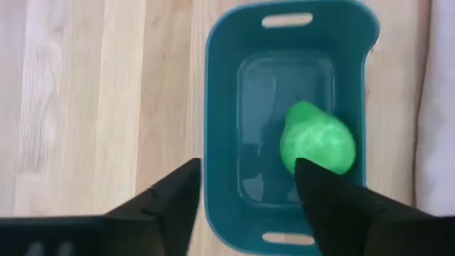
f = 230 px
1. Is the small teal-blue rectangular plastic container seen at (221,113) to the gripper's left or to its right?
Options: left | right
left
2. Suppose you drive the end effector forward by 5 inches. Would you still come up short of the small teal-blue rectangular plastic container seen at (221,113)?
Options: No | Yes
No
